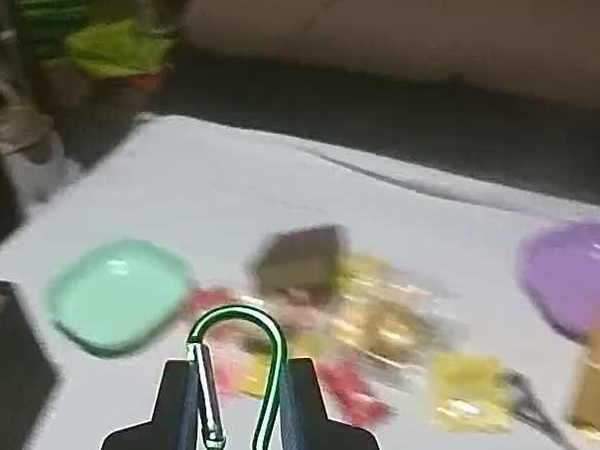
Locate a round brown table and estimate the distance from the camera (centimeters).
not in frame

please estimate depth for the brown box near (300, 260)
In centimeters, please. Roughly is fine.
about 51 cm

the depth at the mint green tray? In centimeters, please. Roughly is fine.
about 59 cm

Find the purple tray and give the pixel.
(592, 275)

